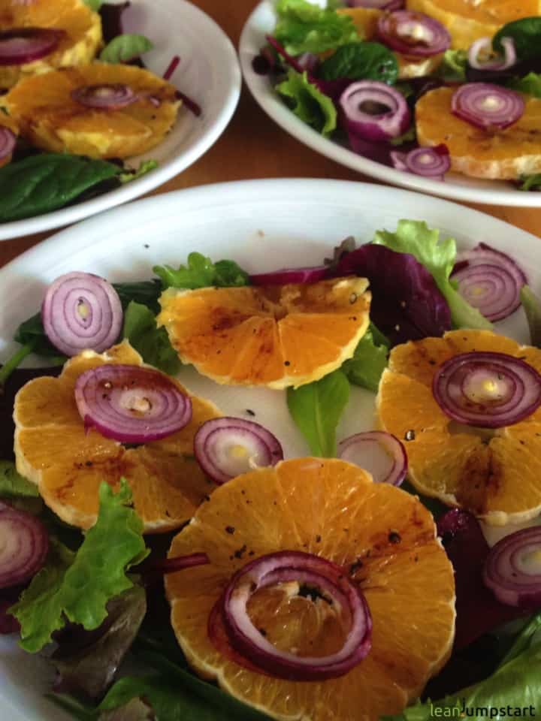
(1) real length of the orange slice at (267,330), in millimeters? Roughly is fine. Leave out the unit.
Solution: 72
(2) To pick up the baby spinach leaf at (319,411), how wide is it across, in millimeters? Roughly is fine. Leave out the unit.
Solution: 18
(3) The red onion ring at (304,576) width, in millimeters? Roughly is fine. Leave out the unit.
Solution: 43
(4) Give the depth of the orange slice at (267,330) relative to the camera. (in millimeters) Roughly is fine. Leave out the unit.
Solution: 424
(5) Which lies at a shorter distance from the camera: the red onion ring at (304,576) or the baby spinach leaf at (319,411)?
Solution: red onion ring
